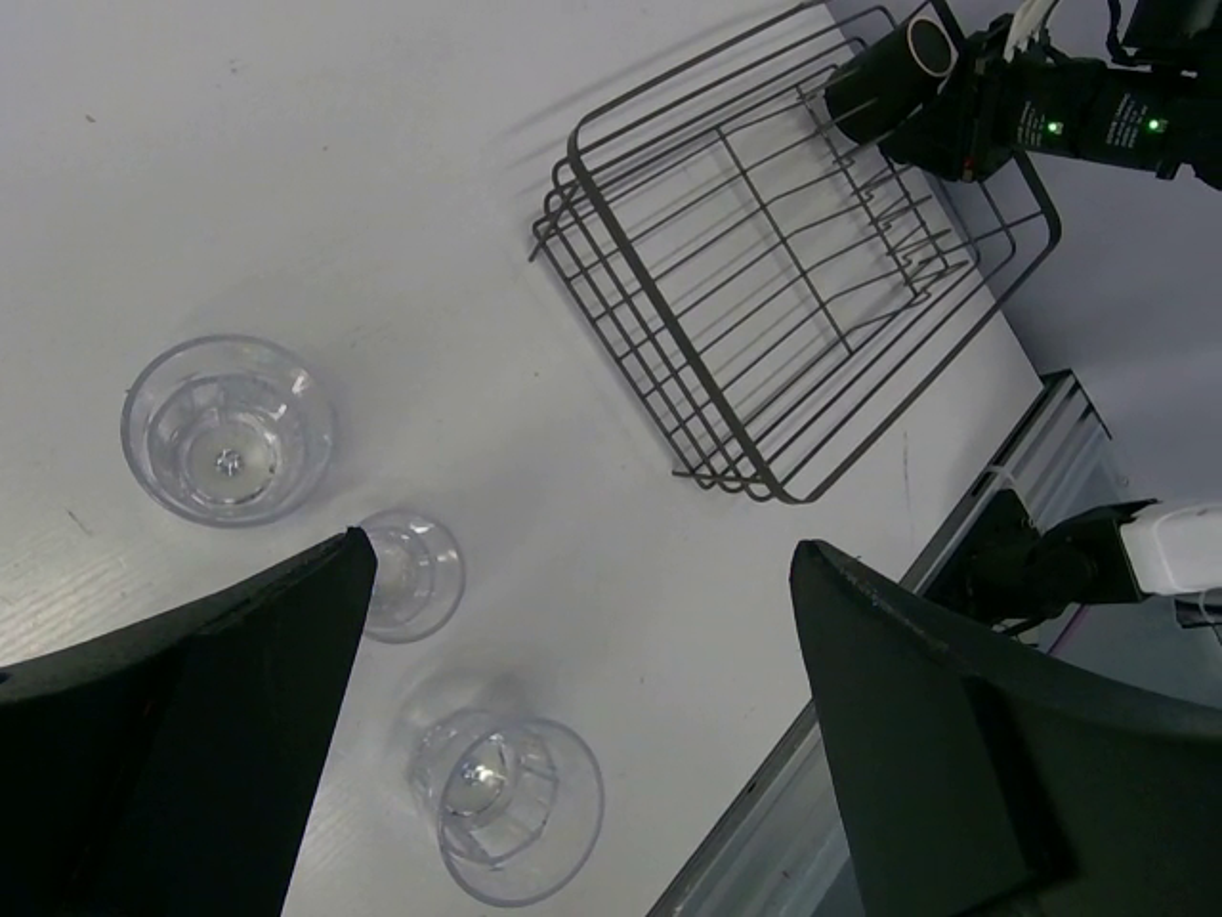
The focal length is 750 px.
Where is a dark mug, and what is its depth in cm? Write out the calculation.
Pixel: (898, 75)
Edge pixels: (867, 48), (915, 110)
Apparent size = √((915 − 867)² + (110 − 48)²) = 78 px
True size ≈ 6.4 cm
Distance = focal length × true size ÷ apparent size = 750 × 6.4 ÷ 78 = 61.5 cm
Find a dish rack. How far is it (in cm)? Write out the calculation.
Pixel: (778, 281)
Edge pixels: (637, 88), (921, 391)
Apparent size = √((921 − 637)² + (391 − 88)²) = 415 px
True size ≈ 35.1 cm
Distance = focal length × true size ÷ apparent size = 750 × 35.1 ÷ 415 = 63.4 cm
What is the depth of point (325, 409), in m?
0.418
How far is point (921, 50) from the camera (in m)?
0.561
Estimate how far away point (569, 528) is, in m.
0.479
